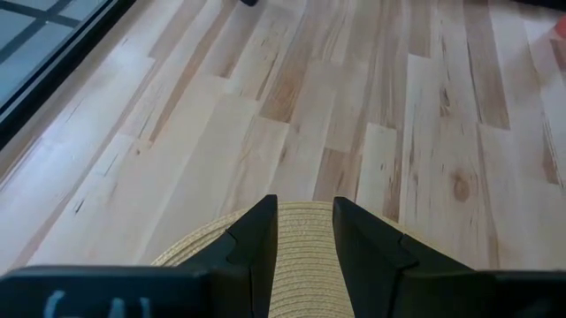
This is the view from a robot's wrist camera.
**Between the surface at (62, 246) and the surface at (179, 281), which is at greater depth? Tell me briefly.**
the surface at (62, 246)

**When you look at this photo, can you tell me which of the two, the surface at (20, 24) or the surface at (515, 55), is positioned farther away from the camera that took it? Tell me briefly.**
The surface at (20, 24) is further away.

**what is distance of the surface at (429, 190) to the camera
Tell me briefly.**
Roughly 309 millimeters from the viewpoint.

